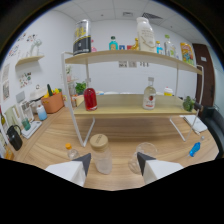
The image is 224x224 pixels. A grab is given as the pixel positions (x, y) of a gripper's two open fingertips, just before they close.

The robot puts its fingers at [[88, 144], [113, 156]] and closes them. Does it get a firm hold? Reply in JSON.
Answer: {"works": true}

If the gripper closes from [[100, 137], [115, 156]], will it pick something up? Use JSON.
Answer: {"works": true}

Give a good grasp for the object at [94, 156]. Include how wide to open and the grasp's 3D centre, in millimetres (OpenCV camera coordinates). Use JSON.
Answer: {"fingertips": [[88, 151], [113, 147]], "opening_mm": 61, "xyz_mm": [-26, 86, 187]}

